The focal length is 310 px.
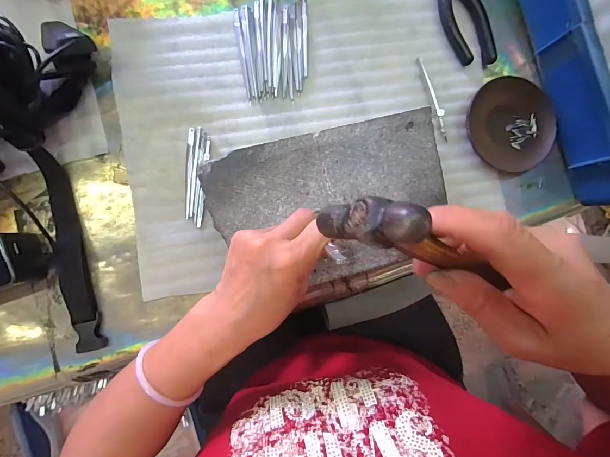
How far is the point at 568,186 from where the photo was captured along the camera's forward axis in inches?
15.89

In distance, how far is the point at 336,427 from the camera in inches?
9.57

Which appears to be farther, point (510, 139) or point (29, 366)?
point (510, 139)

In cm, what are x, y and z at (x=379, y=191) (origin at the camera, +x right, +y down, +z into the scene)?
(7.8, -3.8, 32.8)

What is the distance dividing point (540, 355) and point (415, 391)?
117 millimetres

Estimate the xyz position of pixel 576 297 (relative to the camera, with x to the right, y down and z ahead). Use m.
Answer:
(0.117, 0.030, 0.136)

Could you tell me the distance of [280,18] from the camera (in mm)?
368

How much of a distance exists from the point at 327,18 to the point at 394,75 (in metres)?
0.107

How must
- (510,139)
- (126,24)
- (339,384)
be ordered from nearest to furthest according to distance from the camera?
(339,384) < (126,24) < (510,139)

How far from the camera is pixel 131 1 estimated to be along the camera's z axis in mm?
363

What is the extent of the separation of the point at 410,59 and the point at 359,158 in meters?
0.171

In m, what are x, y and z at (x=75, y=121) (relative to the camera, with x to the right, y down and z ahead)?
(-0.255, -0.119, 0.351)

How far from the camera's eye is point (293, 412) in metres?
0.253

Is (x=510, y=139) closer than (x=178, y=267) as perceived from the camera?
No

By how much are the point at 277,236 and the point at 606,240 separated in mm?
889

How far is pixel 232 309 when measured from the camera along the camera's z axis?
0.772ft

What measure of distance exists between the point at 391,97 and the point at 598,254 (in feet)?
2.450

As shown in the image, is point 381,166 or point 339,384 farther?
point 381,166

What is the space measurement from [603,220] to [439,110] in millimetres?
1074

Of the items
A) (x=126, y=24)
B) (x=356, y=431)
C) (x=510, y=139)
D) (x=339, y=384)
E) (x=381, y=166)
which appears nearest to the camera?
(x=356, y=431)

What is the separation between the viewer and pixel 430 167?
0.334 metres

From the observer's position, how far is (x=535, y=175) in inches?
15.87

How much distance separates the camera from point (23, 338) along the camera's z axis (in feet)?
1.122
